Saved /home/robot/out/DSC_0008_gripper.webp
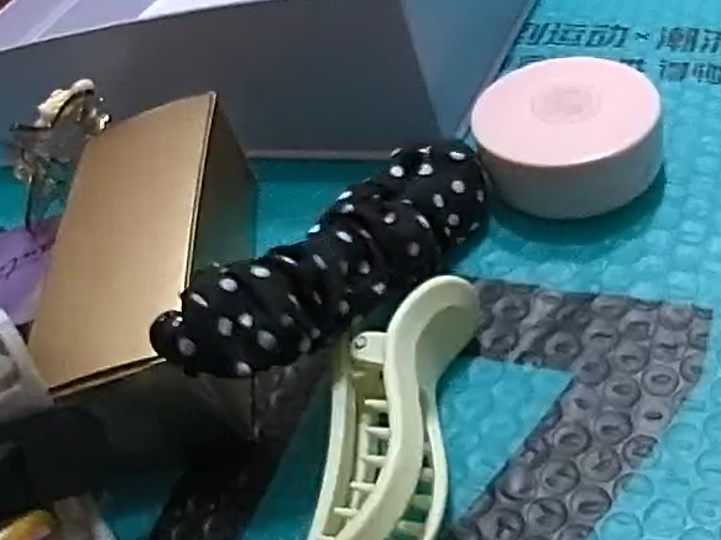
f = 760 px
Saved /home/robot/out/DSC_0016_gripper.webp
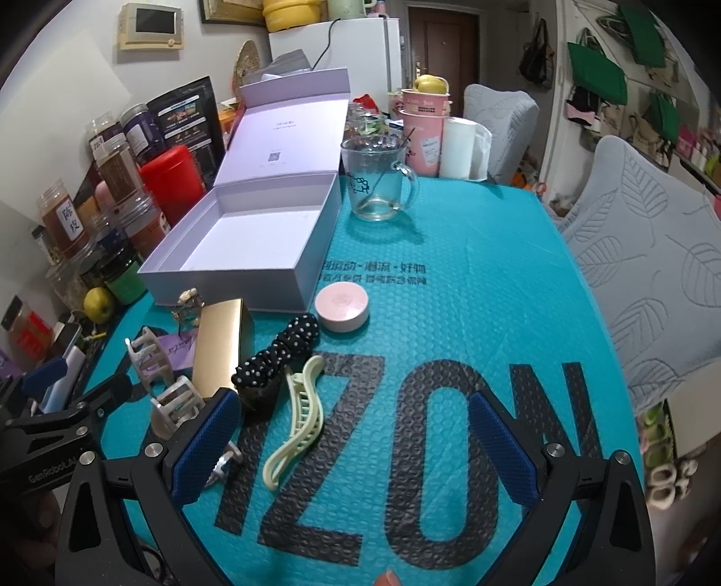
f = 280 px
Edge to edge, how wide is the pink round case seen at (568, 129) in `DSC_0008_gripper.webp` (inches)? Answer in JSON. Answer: {"answer_in": 1.9}
